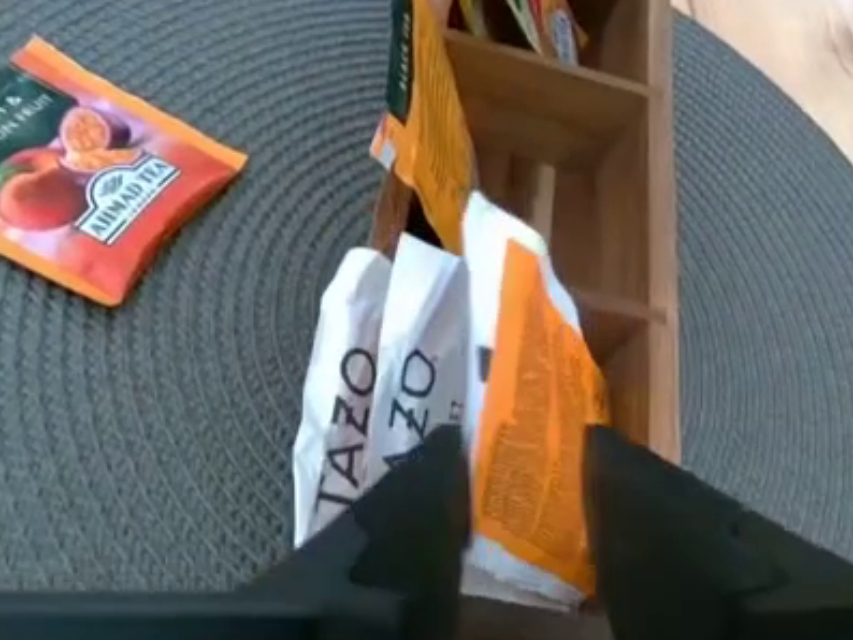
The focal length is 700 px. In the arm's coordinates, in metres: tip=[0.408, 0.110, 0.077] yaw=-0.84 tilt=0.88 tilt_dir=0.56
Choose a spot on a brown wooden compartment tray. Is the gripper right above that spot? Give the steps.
Brown wooden compartment tray: pixel (570, 125)
Spot straight below the gripper: (441, 566)
Offset right in the picture ≈ 0.035 m
Offset up in the picture ≈ 0.132 m
Picture right, in the arm's axes = (cos(yaw), sin(yaw)) = (cos(-0.84), sin(-0.84)) = (0.667, -0.745)
Picture up, in the arm's axes = (-sin(yaw), cos(yaw)) = (0.745, 0.667)
Move = offset right × picture right + offset up × picture up = 0.035 × (0.667, -0.745) + 0.132 × (0.745, 0.667) = (0.122, 0.062) m
Target = tip + move = (0.408, 0.110) + (0.122, 0.062) = (0.530, 0.172) m
Distance to move = √(0.122² + 0.062²) = 0.137 m
Lined up (within 0.02 m)? 0.137 ≥ 0.02, so no
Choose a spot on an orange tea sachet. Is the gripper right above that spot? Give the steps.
Orange tea sachet: pixel (44, 164)
Spot straight below the gripper: (441, 566)
Offset right in the picture ≈ -0.118 m
Offset up in the picture ≈ 0.102 m
Picture right, in the arm's axes = (cos(yaw), sin(yaw)) = (cos(-0.84), sin(-0.84)) = (0.667, -0.745)
Picture up, in the arm's axes = (-sin(yaw), cos(yaw)) = (0.745, 0.667)
Move = offset right × picture right + offset up × picture up = -0.118 × (0.667, -0.745) + 0.102 × (0.745, 0.667) = (-0.003, 0.156) m
Target = tip + move = (0.408, 0.110) + (-0.003, 0.156) = (0.405, 0.266) m
Distance to move = √((-0.003)² + 0.156²) = 0.156 m
Lined up (within 0.02 m)? 0.156 ≥ 0.02, so no
